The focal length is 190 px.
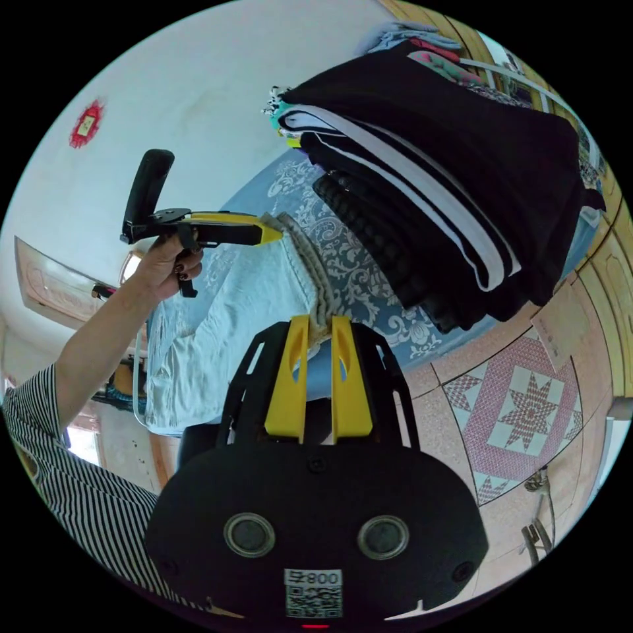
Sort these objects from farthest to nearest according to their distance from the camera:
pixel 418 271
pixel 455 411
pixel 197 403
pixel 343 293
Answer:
pixel 455 411, pixel 197 403, pixel 343 293, pixel 418 271

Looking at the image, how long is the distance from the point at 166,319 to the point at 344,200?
1.51 metres

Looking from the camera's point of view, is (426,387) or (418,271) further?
(426,387)

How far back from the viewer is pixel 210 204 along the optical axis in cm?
109.2

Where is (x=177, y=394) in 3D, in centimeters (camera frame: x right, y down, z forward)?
(-73.6, 37.6, 75.0)

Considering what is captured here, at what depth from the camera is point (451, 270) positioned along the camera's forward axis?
22.0cm

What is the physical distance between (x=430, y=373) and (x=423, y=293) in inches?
37.59

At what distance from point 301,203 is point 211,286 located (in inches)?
22.84

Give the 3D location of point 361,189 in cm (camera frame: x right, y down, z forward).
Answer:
(7.2, -22.9, 27.1)

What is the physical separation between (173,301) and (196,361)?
0.83m

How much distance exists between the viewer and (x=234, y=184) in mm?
1031

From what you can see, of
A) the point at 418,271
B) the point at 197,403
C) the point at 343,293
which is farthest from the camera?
the point at 197,403

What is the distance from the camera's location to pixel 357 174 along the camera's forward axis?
262mm

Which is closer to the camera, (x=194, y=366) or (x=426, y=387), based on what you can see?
(x=194, y=366)

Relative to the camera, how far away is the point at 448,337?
359 millimetres

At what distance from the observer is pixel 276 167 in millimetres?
879

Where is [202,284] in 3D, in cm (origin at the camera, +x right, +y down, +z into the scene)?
(-64.8, -20.5, 90.2)

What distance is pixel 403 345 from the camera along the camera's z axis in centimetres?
36.7

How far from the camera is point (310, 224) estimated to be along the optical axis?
0.56m

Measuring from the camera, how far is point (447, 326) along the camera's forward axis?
0.854ft

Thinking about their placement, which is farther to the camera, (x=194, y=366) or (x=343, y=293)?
(x=194, y=366)

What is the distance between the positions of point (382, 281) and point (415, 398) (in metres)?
0.94

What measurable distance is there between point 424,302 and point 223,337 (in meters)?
0.59
